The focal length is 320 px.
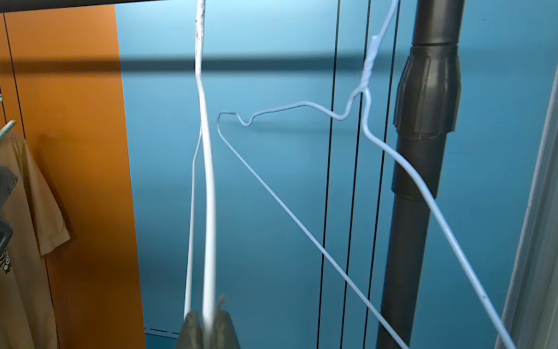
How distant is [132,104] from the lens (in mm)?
477

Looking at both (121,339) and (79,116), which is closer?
(79,116)

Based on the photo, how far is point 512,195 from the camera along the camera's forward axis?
0.522 meters

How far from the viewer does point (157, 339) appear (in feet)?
2.041

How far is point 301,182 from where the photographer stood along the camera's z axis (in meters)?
0.520

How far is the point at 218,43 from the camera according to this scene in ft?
1.484

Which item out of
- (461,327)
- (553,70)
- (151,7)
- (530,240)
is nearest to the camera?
(151,7)

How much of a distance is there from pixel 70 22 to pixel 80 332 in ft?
1.870

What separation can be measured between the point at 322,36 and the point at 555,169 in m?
0.322

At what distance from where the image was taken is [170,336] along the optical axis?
0.619m

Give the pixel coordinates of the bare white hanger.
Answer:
[199, 39]

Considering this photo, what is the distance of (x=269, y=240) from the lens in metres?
0.552

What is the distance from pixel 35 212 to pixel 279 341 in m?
0.473

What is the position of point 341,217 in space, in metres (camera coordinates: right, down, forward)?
(0.088, 0.059, 0.537)

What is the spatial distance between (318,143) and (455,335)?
0.358m

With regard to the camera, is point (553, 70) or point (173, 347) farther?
point (173, 347)

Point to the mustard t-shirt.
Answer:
(22,296)

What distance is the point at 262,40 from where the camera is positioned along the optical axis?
453mm

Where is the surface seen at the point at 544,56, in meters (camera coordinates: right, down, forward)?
(0.315, -0.138, 0.466)
